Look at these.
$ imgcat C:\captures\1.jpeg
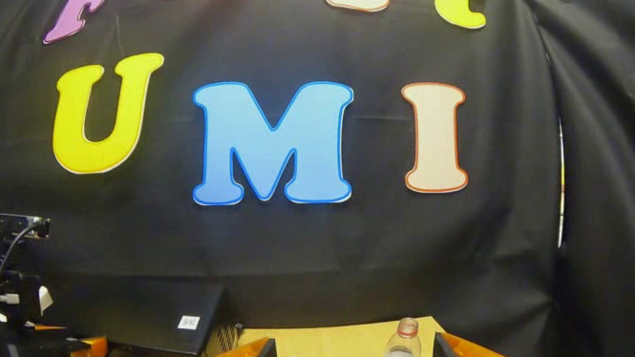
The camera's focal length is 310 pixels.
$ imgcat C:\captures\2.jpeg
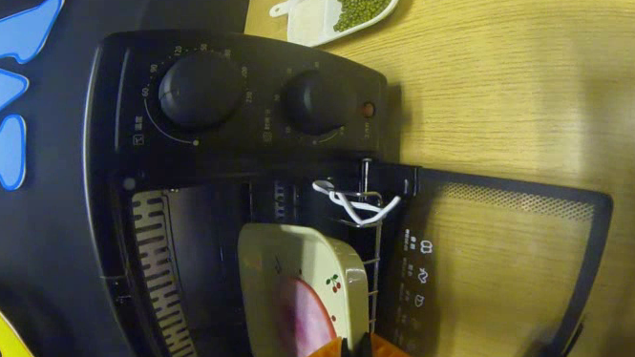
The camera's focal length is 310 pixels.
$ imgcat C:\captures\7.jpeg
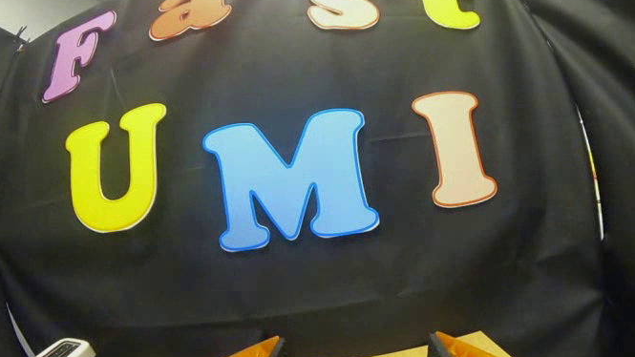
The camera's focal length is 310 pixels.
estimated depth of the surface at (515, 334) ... 57.0 cm
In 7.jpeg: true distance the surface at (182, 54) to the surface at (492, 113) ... 75.9 cm
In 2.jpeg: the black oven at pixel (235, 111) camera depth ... 13.4 cm
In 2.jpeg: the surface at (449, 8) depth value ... 16.7 cm
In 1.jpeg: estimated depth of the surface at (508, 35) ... 67.8 cm
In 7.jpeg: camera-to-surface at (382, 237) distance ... 62.0 cm
